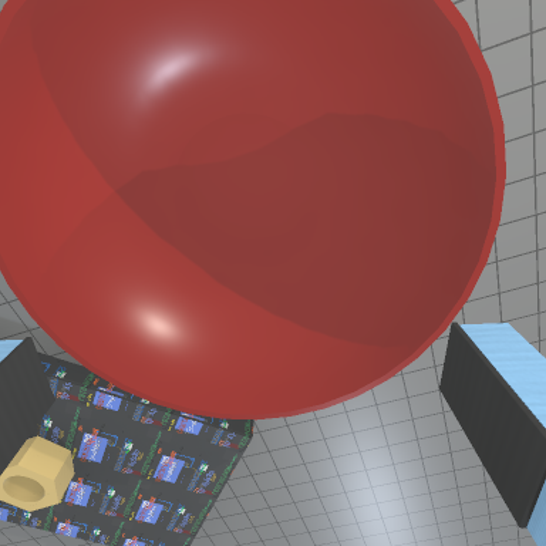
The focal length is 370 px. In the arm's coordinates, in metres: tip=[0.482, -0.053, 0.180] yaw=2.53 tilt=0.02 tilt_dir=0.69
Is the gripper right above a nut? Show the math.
Nut: at (40, 467)
Where the gripper would land: (258, 227)
Offset right in the image ≈ -0.137 m
Offset up in the image ≈ -0.136 m
Image right, in the arm's axes = (cos(yaw), sin(yaw)) = (cos(2.53), sin(2.53)) = (-0.819, 0.574)
Image up, in the arm's axes = (-sin(yaw), cos(yaw)) = (-0.574, -0.819)
Move = offset right · image right + offset up · image up = -0.137 · (-0.819, 0.574) + (-0.136) · (-0.574, -0.819) = (0.190, 0.033) m
New position = tip + move = (0.482, -0.053) + (0.190, 0.033) = (0.672, -0.020) m
Distance to move = √(0.190² + 0.033²) = 0.193 m
Lined up (within 0.02 m)? 0.193 ≥ 0.02, so no
